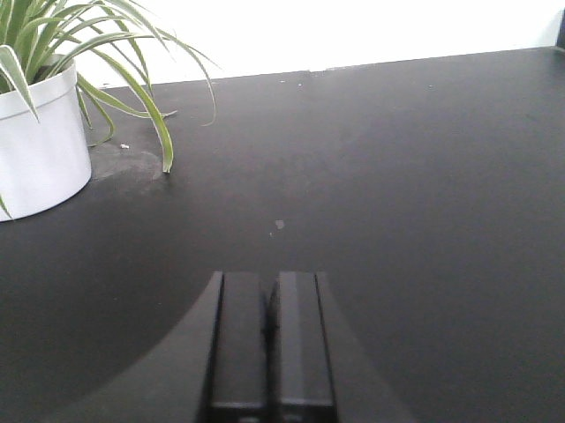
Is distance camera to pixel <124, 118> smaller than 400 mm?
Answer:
no
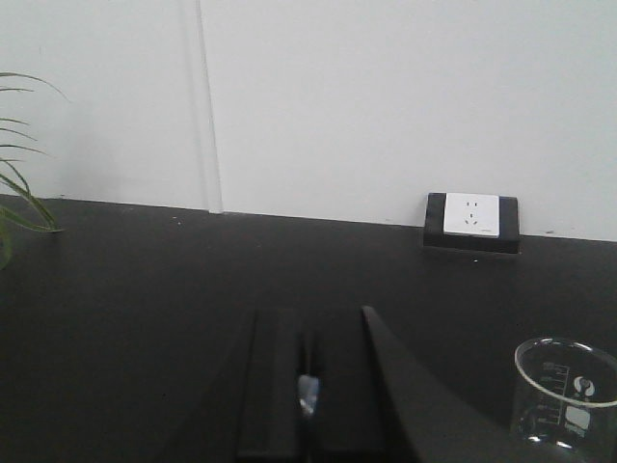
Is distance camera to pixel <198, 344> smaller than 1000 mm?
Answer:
yes
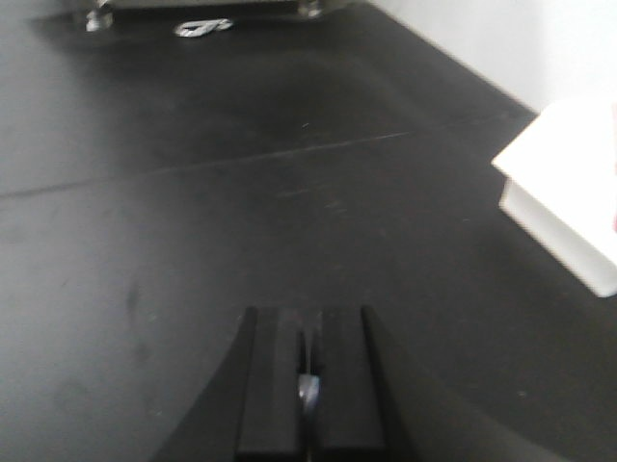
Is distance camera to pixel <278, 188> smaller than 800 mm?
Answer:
yes
